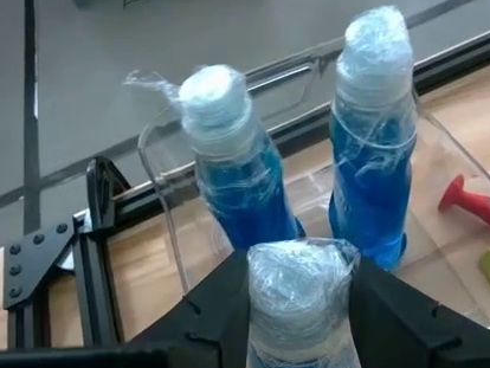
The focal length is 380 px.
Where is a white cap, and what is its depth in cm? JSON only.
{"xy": [213, 96], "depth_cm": 14.4}
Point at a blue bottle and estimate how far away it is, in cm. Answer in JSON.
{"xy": [374, 114], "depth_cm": 15.7}
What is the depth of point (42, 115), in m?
1.903
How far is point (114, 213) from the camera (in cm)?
31.1
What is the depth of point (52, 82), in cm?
204.7
